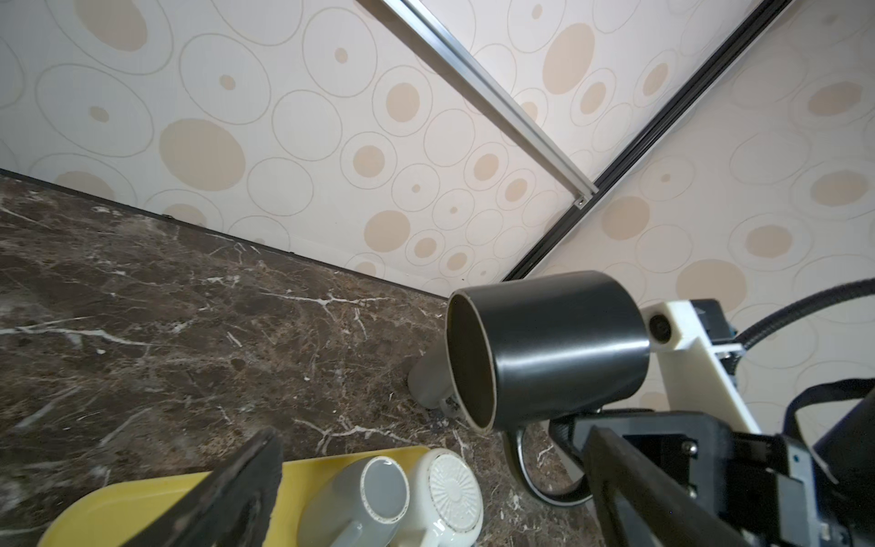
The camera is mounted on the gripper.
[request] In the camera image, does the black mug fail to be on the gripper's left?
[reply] Yes
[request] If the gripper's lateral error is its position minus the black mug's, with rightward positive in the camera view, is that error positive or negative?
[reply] Negative
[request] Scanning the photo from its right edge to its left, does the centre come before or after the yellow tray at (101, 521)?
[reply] Before
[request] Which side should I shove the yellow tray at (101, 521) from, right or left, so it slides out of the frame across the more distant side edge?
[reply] Left
